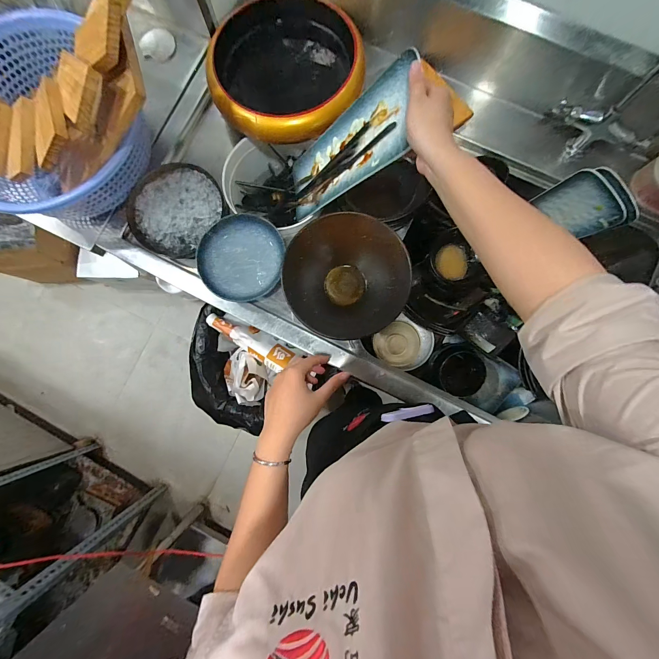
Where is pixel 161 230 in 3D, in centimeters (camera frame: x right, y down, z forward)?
(-35.0, -20.7, 62.8)

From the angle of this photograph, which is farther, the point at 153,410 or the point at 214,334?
the point at 153,410

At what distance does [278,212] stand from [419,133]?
1.401 feet

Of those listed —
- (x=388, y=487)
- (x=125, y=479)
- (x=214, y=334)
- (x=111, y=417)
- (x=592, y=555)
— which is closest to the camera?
(x=592, y=555)

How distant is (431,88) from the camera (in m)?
0.370

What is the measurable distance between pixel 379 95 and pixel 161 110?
529 mm

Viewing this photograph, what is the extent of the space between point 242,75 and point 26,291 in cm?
166.9

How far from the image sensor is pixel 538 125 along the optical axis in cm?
66.4

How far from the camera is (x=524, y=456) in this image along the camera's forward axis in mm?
202

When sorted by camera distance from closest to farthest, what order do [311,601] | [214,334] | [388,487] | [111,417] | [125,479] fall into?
[311,601]
[388,487]
[214,334]
[125,479]
[111,417]

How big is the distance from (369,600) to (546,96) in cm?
89.7

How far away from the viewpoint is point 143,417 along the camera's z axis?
4.615 ft

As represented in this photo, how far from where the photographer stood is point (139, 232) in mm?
636

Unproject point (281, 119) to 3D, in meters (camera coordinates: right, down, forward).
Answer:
(-0.096, -0.419, 0.604)

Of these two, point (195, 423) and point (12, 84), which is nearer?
point (12, 84)

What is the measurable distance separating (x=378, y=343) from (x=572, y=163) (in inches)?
22.29

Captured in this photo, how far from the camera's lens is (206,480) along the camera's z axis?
53.81 inches

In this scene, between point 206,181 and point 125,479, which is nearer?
point 206,181

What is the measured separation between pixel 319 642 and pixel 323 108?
75.7 cm

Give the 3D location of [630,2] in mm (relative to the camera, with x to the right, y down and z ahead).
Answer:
(513, -558, 516)

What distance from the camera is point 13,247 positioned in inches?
46.61

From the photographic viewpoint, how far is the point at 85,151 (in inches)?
21.60

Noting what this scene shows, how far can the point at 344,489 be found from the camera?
0.756 feet
